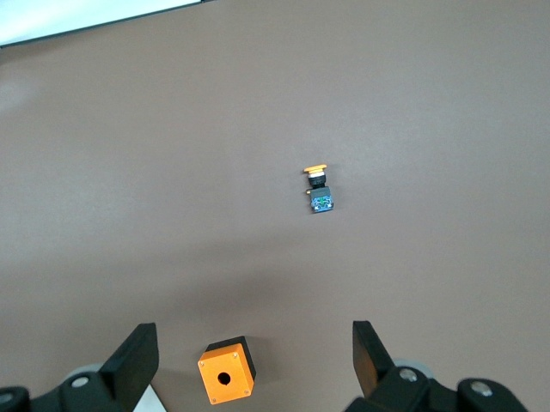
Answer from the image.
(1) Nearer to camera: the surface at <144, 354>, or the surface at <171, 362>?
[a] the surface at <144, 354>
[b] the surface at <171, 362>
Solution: a
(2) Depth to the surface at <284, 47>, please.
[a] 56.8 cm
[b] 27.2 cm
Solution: a
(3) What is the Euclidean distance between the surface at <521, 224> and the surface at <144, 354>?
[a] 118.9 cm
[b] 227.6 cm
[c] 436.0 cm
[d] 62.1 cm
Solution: d
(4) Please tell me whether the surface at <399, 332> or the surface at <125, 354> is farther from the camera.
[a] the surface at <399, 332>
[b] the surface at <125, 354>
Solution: a
